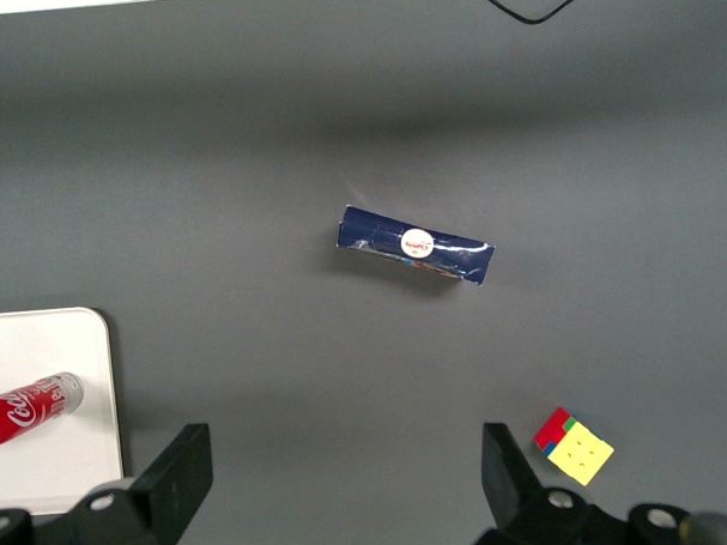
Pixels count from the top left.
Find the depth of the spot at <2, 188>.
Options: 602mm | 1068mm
602mm
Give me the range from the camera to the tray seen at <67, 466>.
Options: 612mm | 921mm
612mm
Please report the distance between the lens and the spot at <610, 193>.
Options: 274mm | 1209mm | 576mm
576mm
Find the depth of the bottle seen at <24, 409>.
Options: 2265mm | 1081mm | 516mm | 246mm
516mm
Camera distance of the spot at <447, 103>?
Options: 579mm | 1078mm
579mm
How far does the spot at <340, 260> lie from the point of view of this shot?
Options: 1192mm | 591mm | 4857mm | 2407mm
591mm
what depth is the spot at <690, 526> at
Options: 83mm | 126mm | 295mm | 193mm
83mm
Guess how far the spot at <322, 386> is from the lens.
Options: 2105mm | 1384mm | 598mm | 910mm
598mm
